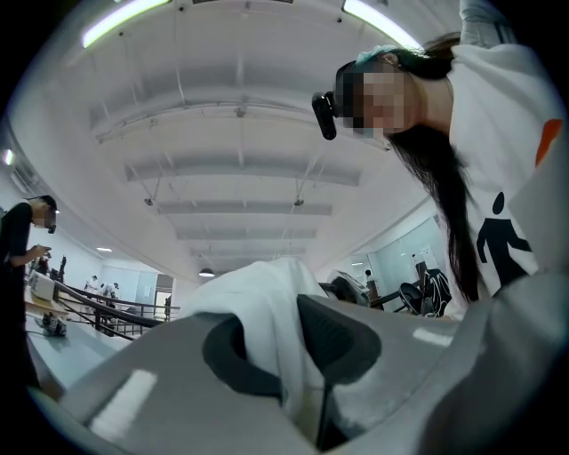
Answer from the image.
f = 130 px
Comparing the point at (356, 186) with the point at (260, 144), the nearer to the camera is the point at (260, 144).
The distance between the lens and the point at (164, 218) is 3.56 m.
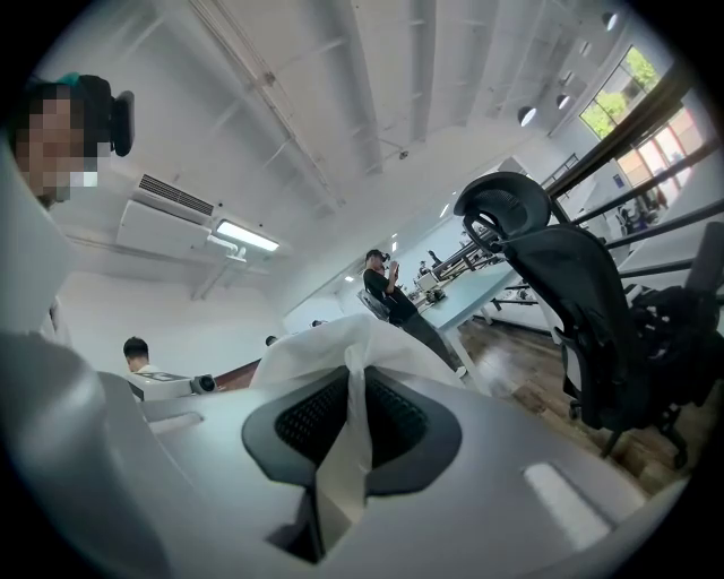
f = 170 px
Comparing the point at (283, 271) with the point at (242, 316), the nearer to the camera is the point at (242, 316).
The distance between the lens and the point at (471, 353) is 1.67 m.
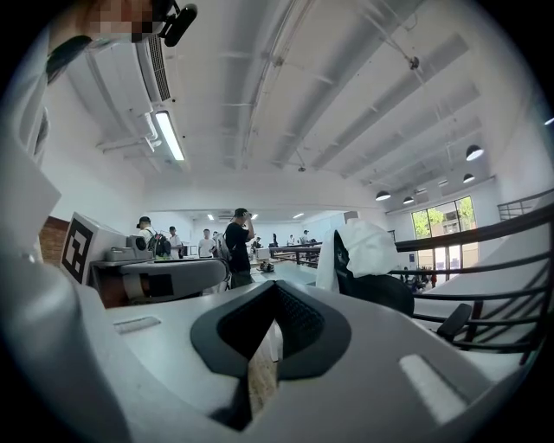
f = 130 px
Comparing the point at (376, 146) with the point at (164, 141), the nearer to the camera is the point at (164, 141).
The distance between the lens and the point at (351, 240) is 0.36 m.
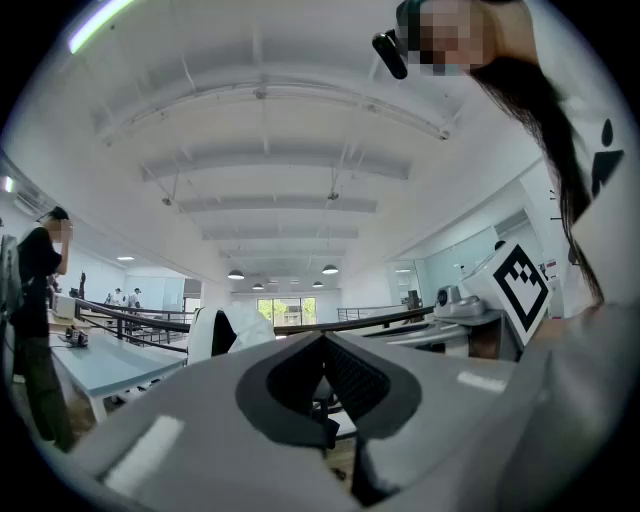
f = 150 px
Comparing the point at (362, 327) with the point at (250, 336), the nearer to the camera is the point at (250, 336).
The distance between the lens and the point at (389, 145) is 2.16 m.
